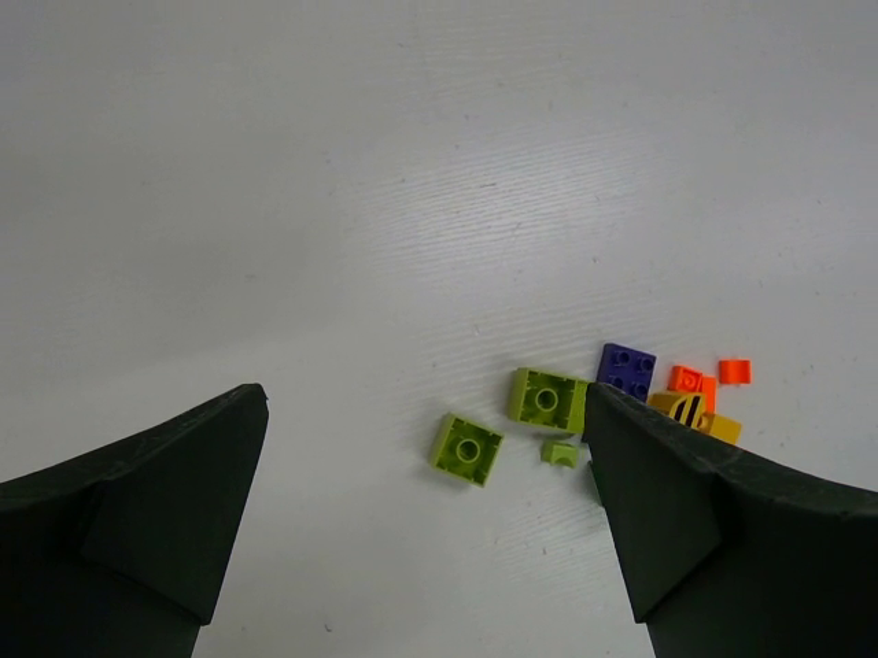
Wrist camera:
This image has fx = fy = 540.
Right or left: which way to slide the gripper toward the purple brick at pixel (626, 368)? Right, judging by the image.
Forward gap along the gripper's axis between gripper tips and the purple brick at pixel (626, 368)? That'd be 11.0 cm.
